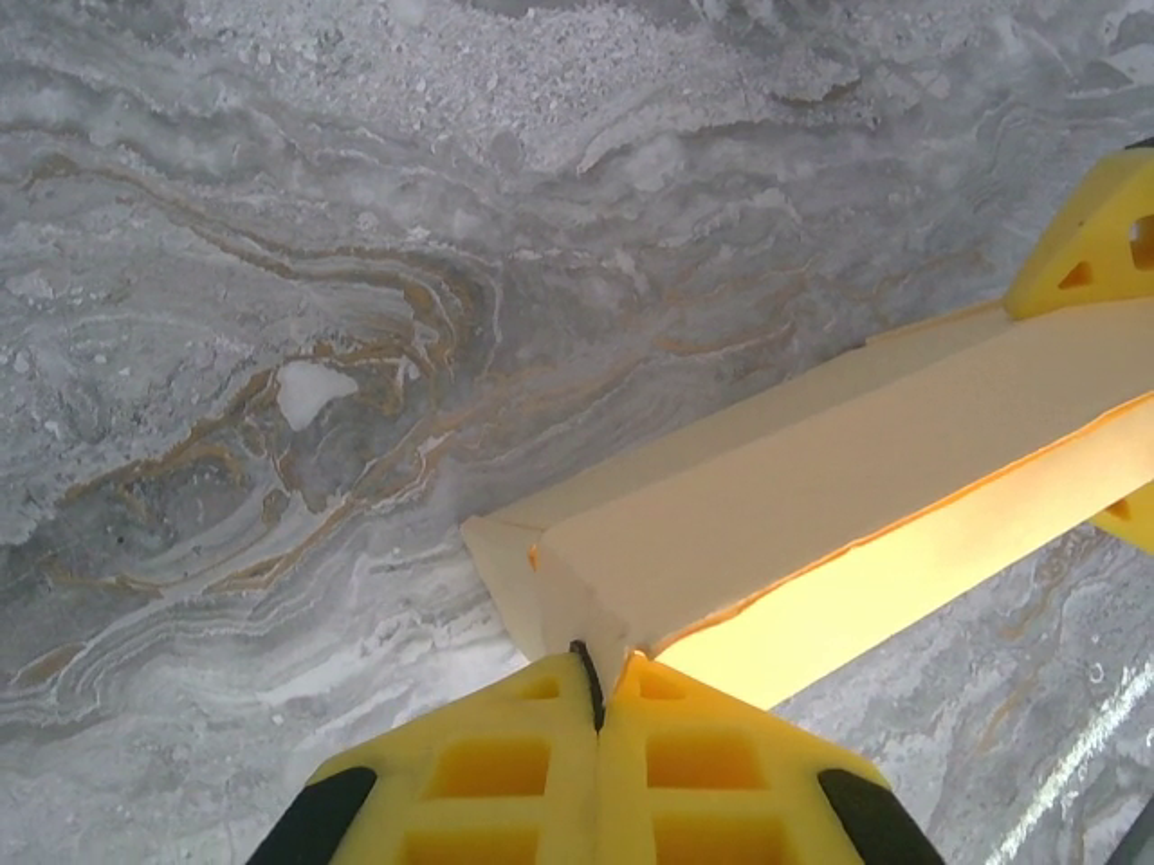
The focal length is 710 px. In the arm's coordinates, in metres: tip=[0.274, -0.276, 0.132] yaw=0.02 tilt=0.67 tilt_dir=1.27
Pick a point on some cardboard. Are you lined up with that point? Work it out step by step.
Cardboard: pixel (760, 545)
Going straight down, the gripper lands at: (499, 625)
Gap right in the image ≈ 0.019 m
Gap up in the image ≈ 0.021 m
Image right, in the arm's axes = (cos(yaw), sin(yaw)) = (cos(0.02), sin(0.02)) = (1.000, 0.020)
Image up, in the arm's axes = (-sin(yaw), cos(yaw)) = (-0.020, 1.000)
Move = gap right × image right + gap up × image up = 0.019 × (1.000, 0.020) + 0.021 × (-0.020, 1.000) = (0.019, 0.021) m
New position = tip + move = (0.274, -0.276) + (0.019, 0.021) = (0.293, -0.255) m
Distance to move = √(0.019² + 0.021²) = 0.028 m
Lined up (within 0.02 m)? 0.028 ≥ 0.02, so no
